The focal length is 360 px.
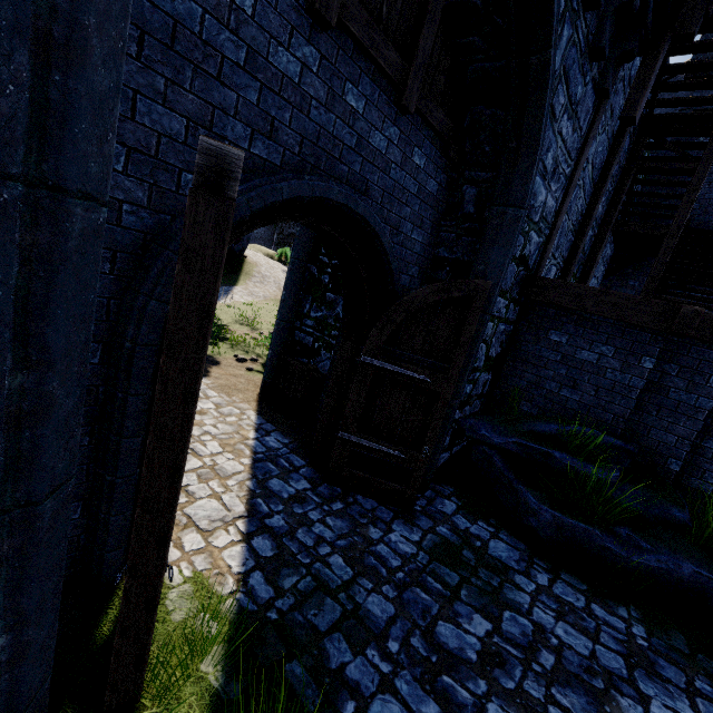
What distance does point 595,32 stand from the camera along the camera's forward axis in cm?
513

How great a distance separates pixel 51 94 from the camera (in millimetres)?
1211

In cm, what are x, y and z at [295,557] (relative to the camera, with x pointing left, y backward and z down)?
(68, -398, 225)

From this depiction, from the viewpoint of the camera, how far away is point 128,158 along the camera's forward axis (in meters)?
2.39

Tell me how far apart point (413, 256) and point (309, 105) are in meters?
2.62

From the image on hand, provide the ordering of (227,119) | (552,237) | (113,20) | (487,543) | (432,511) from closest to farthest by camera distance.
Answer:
(113,20) → (227,119) → (487,543) → (432,511) → (552,237)

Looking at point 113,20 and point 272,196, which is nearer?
point 113,20

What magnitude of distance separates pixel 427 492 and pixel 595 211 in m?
7.47

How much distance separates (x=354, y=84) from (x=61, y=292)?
3436mm

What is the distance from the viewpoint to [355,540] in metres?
4.50

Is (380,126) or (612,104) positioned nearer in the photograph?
(380,126)

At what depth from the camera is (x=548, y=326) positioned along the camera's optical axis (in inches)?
273

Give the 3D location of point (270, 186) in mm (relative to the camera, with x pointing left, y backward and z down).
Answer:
(713, -2945, -1404)

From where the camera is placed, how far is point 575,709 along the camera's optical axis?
3.00m

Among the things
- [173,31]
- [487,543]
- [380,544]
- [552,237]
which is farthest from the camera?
[552,237]

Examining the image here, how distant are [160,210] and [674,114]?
40.0 ft

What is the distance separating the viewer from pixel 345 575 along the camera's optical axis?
3939 mm

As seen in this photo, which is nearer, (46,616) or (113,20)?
(113,20)

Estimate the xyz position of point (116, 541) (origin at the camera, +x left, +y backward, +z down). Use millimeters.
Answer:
(2022, -3002, 1562)

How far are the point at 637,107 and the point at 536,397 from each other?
5.24m

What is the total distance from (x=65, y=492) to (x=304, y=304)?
19.9 ft

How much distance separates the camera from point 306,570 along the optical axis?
385cm

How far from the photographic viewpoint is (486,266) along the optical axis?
503cm
